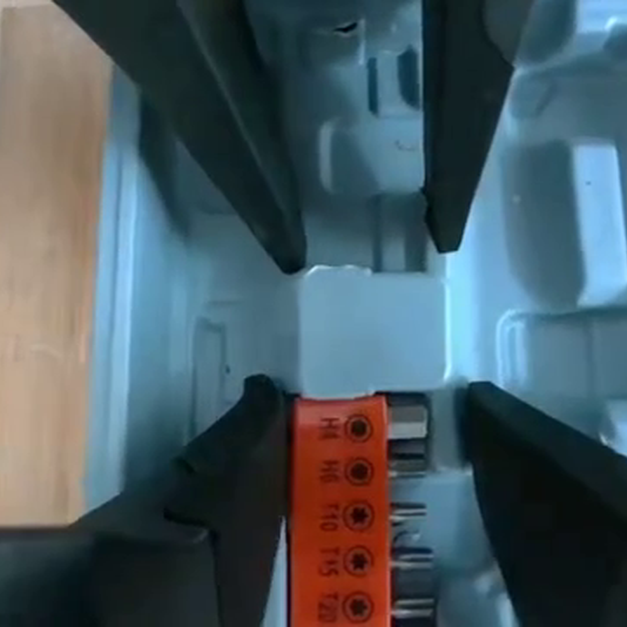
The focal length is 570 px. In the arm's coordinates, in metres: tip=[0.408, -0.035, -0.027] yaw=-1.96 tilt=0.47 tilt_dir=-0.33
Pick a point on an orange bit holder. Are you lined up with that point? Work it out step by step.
Orange bit holder: at (345, 525)
Going straight down, the gripper lands at: (384, 411)
Error right in the picture: about -0.008 m
Error up in the picture: about -0.017 m
Picture right, in the arm's axes = (cos(yaw), sin(yaw)) = (cos(-1.96), sin(-1.96)) = (-0.379, -0.925)
Picture up, in the arm's axes = (-sin(yaw), cos(yaw)) = (0.925, -0.379)
Move = error right * picture right + error up * picture up = -0.008 * (-0.379, -0.925) + (-0.017) * (0.925, -0.379) = (-0.013, 0.014) m
Goal = tip + move = (0.408, -0.035) + (-0.013, 0.014) = (0.395, -0.021) m
Distance to move = sqrt((-0.013)^2 + 0.014^2) = 0.019 m
Lined up (within 0.02 m)? 0.019 < 0.02, so yes
